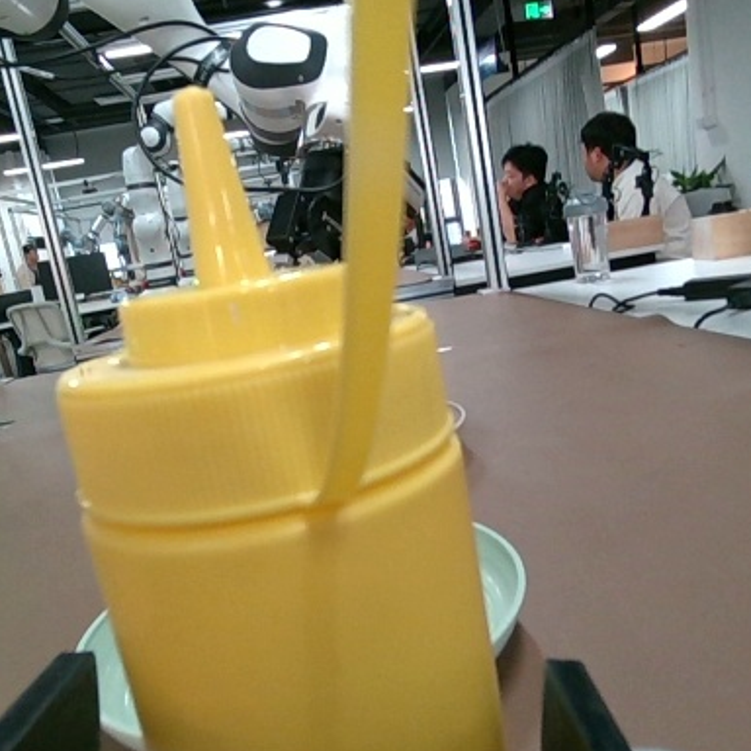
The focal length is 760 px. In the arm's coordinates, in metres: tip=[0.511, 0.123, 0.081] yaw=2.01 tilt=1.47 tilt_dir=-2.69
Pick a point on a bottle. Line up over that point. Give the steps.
Bottle: pixel (306, 646)
Spot straight below the gripper: below the picture
Offset right in the picture ≈ 0.008 m
Offset up in the picture ≈ -0.057 m, ignoring height (the point only appears above the landing spot because of the viewpoint)
Picture right, in the arm's axes = (cos(yaw), sin(yaw)) = (cos(2.01), sin(2.01)) = (-0.425, 0.905)
Picture up, in the arm's axes = (-sin(yaw), cos(yaw)) = (-0.905, -0.425)
Move = offset right * picture right + offset up * picture up = 0.008 * (-0.425, 0.905) + (-0.057) * (-0.905, -0.425) = (0.048, 0.031) m
Goal = tip + move = (0.511, 0.123) + (0.048, 0.031) = (0.559, 0.154) m
Distance to move = sqrt(0.048^2 + 0.031^2) = 0.057 m
Lined up before the move (within 0.02 m)? 0.057 >= 0.02, so no
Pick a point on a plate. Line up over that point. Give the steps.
Plate: pixel (497, 554)
Spot straight below the gripper: below the picture
Offset right in the picture ≈ 0.058 m
Offset up in the picture ≈ 0.185 m
Picture right, in the arm's axes = (cos(yaw), sin(yaw)) = (cos(2.01), sin(2.01)) = (-0.425, 0.905)
Picture up, in the arm's axes = (-sin(yaw), cos(yaw)) = (-0.905, -0.425)
Move = offset right * picture right + offset up * picture up = 0.058 * (-0.425, 0.905) + 0.185 * (-0.905, -0.425) = (-0.192, -0.026) m
Goal = tip + move = (0.511, 0.123) + (-0.192, -0.026) = (0.319, 0.097) m
Distance to move = sqrt((-0.192)^2 + (-0.026)^2) = 0.194 m
Lined up before the move (within 0.02 m)? 0.194 >= 0.02, so no
